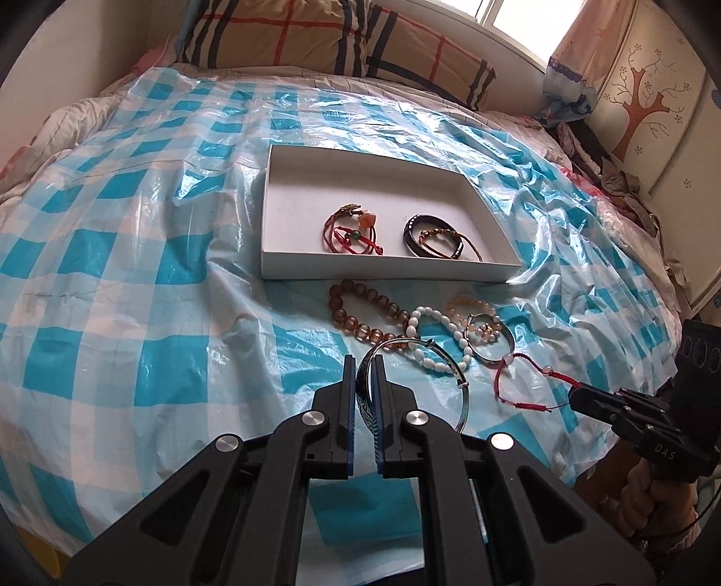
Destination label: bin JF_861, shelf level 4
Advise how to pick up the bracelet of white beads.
Grip it gently by a few beads and lift slowly so the string isn't strained.
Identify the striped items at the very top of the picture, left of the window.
checked pillows
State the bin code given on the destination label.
JF_861
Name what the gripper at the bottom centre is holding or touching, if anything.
a silver-coloured bangle
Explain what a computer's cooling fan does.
It moves air through the computer to carry heat away from its parts.
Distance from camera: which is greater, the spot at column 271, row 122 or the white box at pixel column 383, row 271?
Probably the spot at column 271, row 122.
